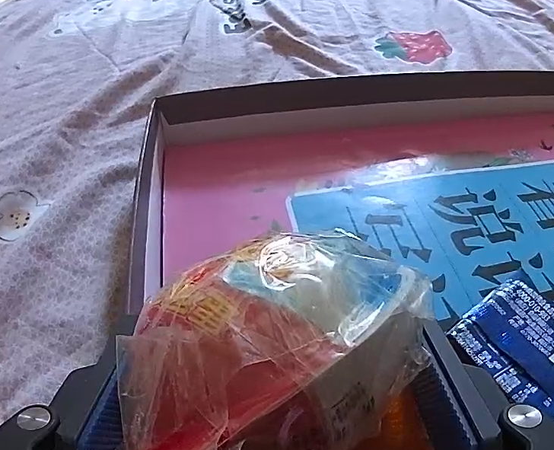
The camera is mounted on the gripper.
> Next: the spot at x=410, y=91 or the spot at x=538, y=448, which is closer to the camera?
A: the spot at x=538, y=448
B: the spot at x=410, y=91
A: the spot at x=538, y=448
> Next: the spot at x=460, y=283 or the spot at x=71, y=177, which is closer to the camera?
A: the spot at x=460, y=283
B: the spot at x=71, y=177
A: the spot at x=460, y=283
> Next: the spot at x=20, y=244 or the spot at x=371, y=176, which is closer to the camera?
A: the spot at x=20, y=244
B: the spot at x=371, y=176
A: the spot at x=20, y=244
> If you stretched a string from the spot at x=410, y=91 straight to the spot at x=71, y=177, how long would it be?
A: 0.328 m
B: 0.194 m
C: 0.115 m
B: 0.194 m
